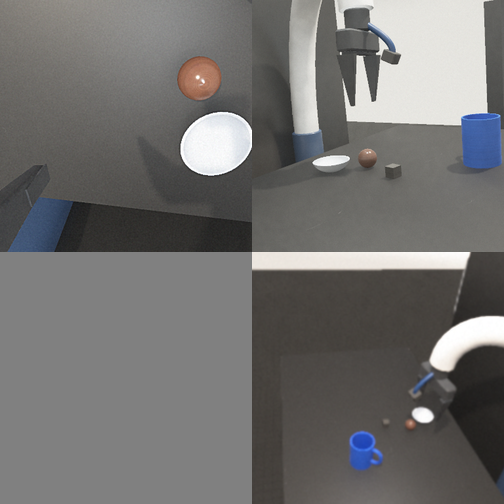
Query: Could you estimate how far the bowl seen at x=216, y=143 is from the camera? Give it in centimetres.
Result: The depth of the bowl seen at x=216, y=143 is 23.3cm.
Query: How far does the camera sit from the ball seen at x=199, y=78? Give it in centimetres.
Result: The depth of the ball seen at x=199, y=78 is 16.8cm.
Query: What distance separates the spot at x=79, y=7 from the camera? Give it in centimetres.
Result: From the viewpoint of this photo, the spot at x=79, y=7 is 18.9cm away.
